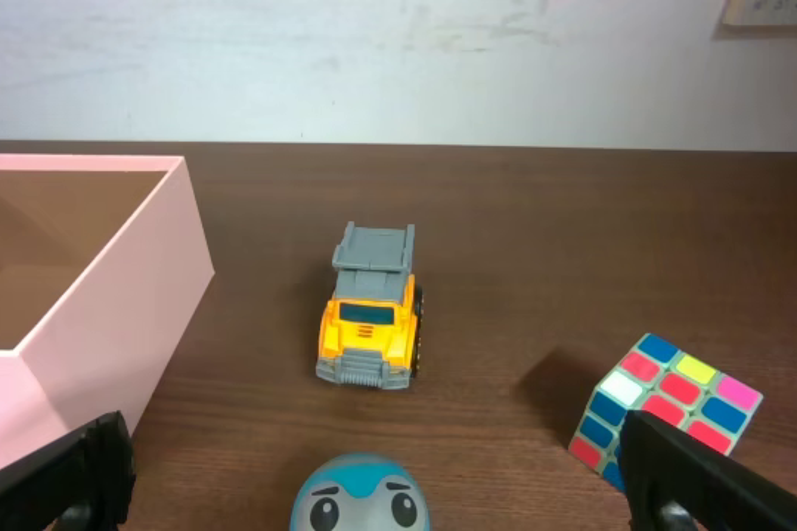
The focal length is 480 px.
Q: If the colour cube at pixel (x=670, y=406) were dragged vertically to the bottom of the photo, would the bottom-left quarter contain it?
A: No
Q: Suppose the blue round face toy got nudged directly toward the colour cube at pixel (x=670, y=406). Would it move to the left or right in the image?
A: Right
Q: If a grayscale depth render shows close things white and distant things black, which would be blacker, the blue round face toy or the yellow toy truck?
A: The yellow toy truck
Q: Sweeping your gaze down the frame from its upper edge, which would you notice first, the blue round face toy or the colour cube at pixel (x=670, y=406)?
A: The colour cube
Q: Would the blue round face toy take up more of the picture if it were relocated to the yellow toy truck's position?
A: No
